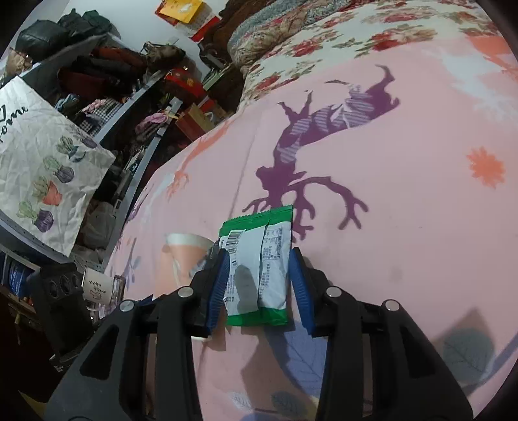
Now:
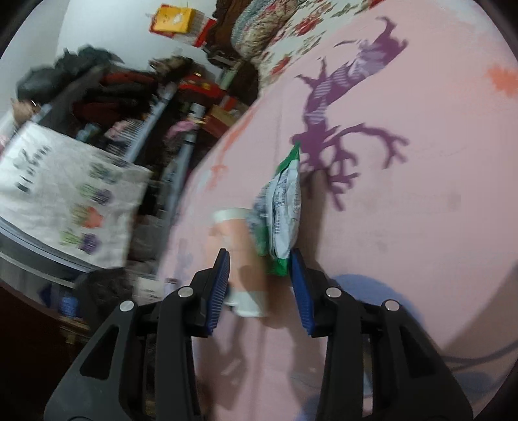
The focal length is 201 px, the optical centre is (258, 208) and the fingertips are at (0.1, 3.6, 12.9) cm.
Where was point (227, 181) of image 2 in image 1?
[186, 192]
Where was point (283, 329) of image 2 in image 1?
[223, 352]
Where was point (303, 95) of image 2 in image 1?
[281, 126]
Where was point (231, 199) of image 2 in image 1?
[186, 213]
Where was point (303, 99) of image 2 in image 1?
[279, 131]
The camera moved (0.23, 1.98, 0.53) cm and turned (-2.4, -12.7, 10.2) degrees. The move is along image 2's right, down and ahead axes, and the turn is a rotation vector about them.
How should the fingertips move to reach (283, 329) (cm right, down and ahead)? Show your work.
Match in image 1: (223, 352)
Lens distortion: too large to triangulate
Depth: about 11.9 cm
Right of the camera: about 1.7 cm
Down from the camera: about 8.3 cm
Offset = (right, down, depth) - fingertips = (1.7, 8.3, 11.9) - (0.1, 3.6, 12.9) = (1.6, 4.7, -1.0) cm
Would the fingertips close on that exact spot? no
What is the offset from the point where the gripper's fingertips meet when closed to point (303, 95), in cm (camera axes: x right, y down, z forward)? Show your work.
Match in image 1: (281, 126)
Lens distortion: too large to triangulate
Depth: about 20.5 cm
Right of the camera: about 5.3 cm
Down from the camera: about -13.4 cm
Offset = (right, down, depth) - fingertips = (5.3, -13.4, 20.5) - (0.1, 3.6, 12.9) = (5.2, -17.0, 7.6) cm
Would the fingertips close on that exact spot? no
